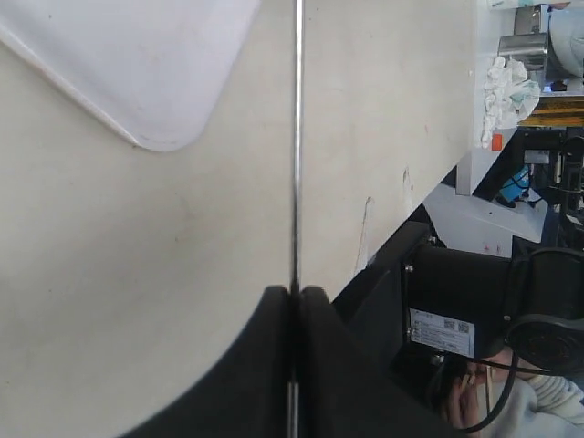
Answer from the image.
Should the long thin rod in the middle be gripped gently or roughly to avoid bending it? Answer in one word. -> Gently
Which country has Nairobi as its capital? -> Kenya
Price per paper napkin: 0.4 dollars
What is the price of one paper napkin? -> 0.4 dollars
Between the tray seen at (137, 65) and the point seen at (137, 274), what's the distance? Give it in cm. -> 9
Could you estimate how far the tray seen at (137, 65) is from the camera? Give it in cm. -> 18
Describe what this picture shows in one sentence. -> A long thin metal rod extends from dark gripper jaws over a pale surface, with part of a white tray-like object at the upper left and black equipment with cables at the right.
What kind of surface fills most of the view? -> A pale, flat tabletop
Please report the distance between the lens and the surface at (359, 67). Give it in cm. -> 37
